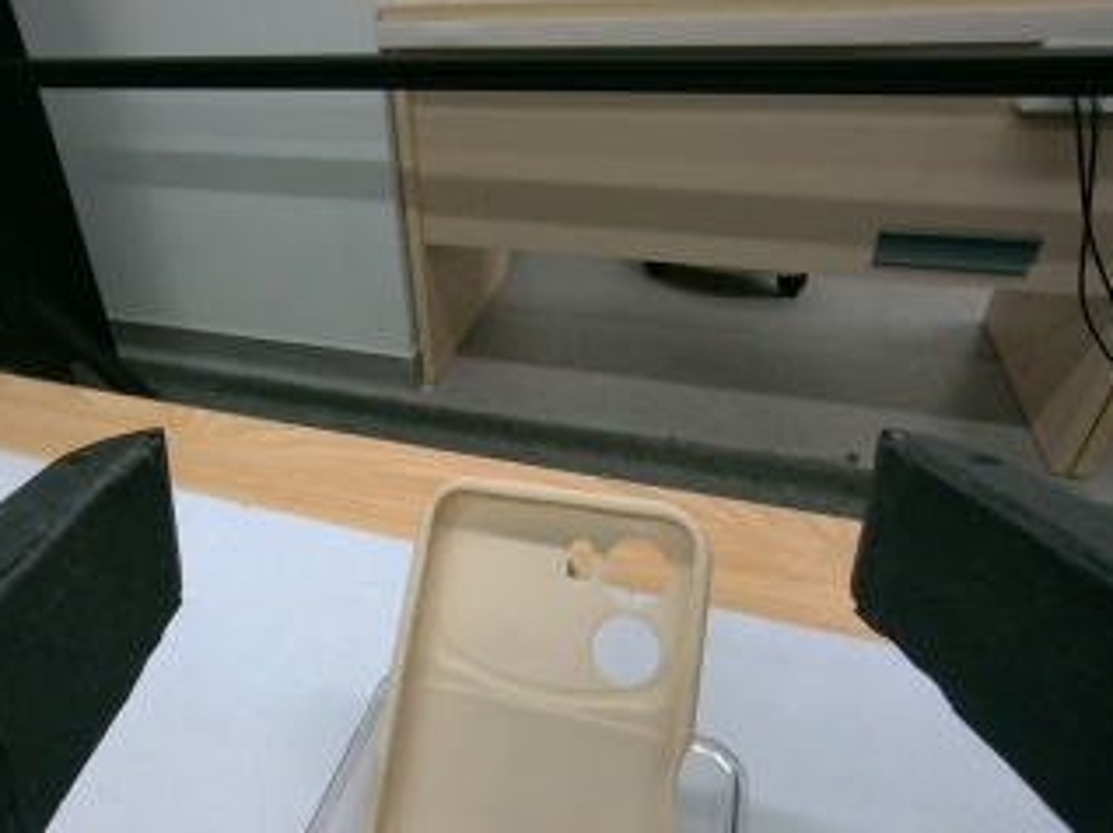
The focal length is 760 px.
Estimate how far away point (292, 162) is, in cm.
142.8
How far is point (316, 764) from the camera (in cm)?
27.5
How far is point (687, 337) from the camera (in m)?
1.74
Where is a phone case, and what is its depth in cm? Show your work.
Location: (547, 691)
Endpoints: (398, 652), (696, 689)
Size in the image = sqrt((696 - 398)^2 + (689 - 652)^2) = 300 px
True size ≈ 8.1 cm
Depth = focal length * true size / size in the image = 760 * 8.1 / 300 = 20.5 cm
